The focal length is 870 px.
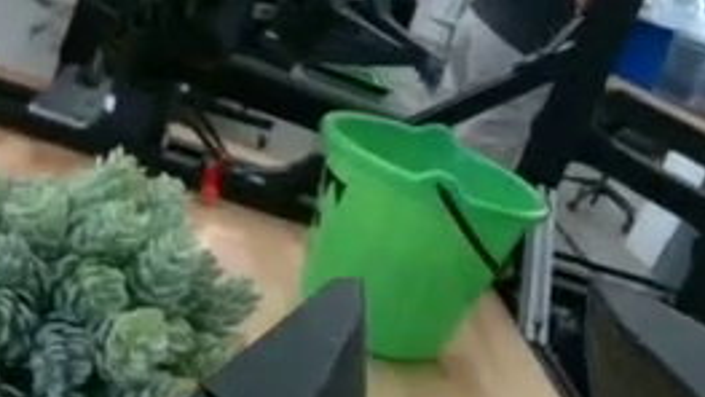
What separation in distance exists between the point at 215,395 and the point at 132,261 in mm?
230

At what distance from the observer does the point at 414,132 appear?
0.67m

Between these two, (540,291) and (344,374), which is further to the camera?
(540,291)

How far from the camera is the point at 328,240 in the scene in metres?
0.58

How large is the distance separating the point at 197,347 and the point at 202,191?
1.536ft

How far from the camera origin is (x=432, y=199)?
1.736 feet

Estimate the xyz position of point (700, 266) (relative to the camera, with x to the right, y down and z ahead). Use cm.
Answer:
(35.9, 7.0, 87.6)

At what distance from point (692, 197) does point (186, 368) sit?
0.69 meters

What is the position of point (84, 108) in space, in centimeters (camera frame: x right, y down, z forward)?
(-23.6, -8.0, 78.0)

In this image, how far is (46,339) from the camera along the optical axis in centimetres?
26.8

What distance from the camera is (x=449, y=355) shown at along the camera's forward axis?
25.04 inches

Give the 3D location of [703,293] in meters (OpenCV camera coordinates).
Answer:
(0.365, 0.099, 0.885)

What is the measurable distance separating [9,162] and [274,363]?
0.64 metres

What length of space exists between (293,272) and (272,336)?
59.7 centimetres

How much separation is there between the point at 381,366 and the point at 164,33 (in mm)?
327

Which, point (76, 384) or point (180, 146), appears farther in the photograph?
point (180, 146)

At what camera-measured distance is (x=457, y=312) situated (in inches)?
23.05

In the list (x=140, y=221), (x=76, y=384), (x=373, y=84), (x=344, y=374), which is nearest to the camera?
(x=344, y=374)

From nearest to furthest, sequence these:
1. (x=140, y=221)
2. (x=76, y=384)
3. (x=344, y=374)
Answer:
(x=344, y=374) < (x=76, y=384) < (x=140, y=221)

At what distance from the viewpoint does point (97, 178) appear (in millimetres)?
313

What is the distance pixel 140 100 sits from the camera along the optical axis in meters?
0.75

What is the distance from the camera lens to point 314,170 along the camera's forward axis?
0.79m

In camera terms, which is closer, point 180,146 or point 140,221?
point 140,221
